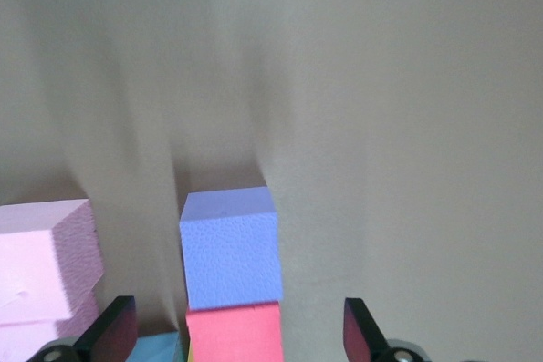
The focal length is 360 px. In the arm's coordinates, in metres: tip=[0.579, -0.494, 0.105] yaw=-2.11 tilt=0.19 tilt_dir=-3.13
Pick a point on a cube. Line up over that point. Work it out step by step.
Cube: at (229, 225)
Spot straight below the gripper: (236, 270)
Offset right in the picture: about -0.003 m
Offset up in the picture: about 0.028 m
Picture right, in the arm's axes = (cos(yaw), sin(yaw)) = (cos(-2.11), sin(-2.11)) = (-0.513, -0.858)
Picture up, in the arm's axes = (-sin(yaw), cos(yaw)) = (0.858, -0.513)
Move = offset right * picture right + offset up * picture up = -0.003 * (-0.513, -0.858) + 0.028 * (0.858, -0.513) = (0.026, -0.012) m
New position = tip + move = (0.579, -0.494) + (0.026, -0.012) = (0.605, -0.506) m
Distance to move = sqrt(0.026^2 + (-0.012)^2) = 0.029 m
Lined up to begin with (within 0.02 m)? 0.029 >= 0.02, so no
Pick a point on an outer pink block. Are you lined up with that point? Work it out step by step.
Outer pink block: at (8, 344)
Spot straight below the gripper: (236, 270)
Offset right in the picture: about -0.144 m
Offset up in the picture: about -0.047 m
Picture right, in the arm's axes = (cos(yaw), sin(yaw)) = (cos(-2.11), sin(-2.11)) = (-0.513, -0.858)
Picture up, in the arm's axes = (-sin(yaw), cos(yaw)) = (0.858, -0.513)
Move = offset right * picture right + offset up * picture up = -0.144 * (-0.513, -0.858) + (-0.047) * (0.858, -0.513) = (0.034, 0.148) m
New position = tip + move = (0.579, -0.494) + (0.034, 0.148) = (0.613, -0.346) m
Distance to move = sqrt(0.034^2 + 0.148^2) = 0.152 m
Lined up (within 0.02 m)? 0.152 >= 0.02, so no
